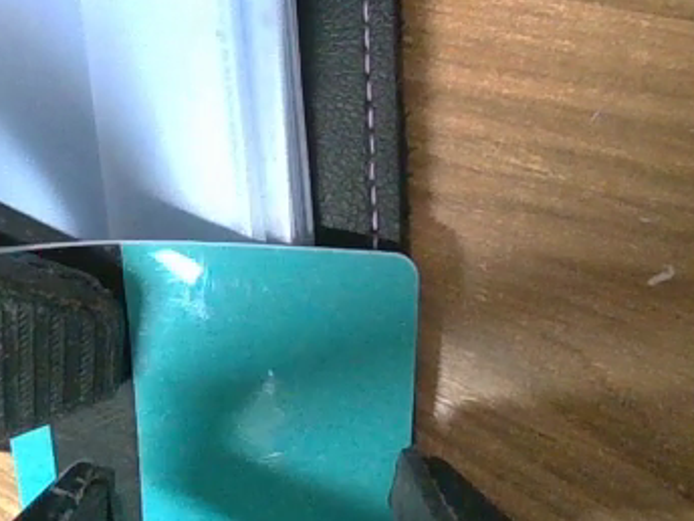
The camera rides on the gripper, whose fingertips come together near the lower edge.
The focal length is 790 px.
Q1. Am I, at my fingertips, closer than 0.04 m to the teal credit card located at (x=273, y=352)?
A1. Yes

